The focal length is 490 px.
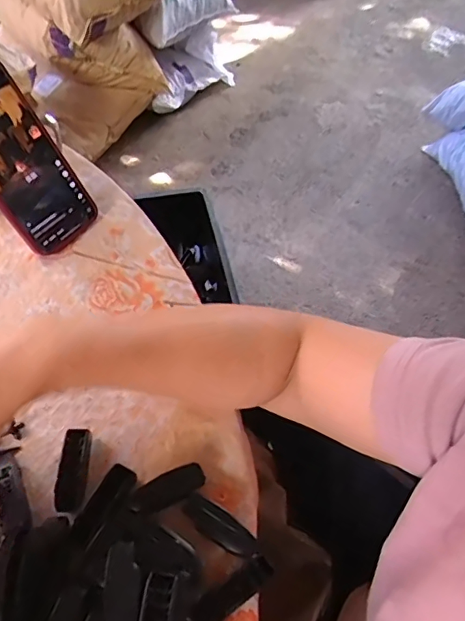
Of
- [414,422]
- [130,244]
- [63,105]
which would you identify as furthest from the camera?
[63,105]

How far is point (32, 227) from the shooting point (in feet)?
1.451

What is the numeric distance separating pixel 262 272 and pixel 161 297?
100.7 centimetres

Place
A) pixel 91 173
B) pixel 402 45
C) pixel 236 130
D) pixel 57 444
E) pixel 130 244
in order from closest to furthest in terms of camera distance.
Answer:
pixel 57 444
pixel 130 244
pixel 91 173
pixel 236 130
pixel 402 45

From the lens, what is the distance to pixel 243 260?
1440 millimetres

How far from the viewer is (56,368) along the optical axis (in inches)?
11.14

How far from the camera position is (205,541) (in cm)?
32.1

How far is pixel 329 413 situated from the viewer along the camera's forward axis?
0.362 meters

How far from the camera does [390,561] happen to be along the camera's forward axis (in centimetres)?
33.2

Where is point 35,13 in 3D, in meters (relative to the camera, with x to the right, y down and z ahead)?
(-0.502, -0.757, 1.248)

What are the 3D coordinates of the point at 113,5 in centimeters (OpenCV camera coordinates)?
(-29.6, -75.8, 121.8)

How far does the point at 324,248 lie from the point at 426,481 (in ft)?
4.098

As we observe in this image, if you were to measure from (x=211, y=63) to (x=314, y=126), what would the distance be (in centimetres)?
40.3

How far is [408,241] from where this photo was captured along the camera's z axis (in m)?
1.573

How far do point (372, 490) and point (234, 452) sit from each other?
8.10 inches

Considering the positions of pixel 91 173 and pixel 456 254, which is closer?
pixel 91 173

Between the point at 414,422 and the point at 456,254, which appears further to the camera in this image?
the point at 456,254

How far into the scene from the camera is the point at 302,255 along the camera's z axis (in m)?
1.480

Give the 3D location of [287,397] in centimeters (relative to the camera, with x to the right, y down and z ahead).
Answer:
(4.3, 6.7, 37.8)

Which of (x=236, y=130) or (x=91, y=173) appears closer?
(x=91, y=173)

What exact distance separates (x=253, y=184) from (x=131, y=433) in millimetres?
1305

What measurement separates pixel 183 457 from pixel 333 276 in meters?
1.166

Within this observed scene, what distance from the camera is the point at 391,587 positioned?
32.2 centimetres
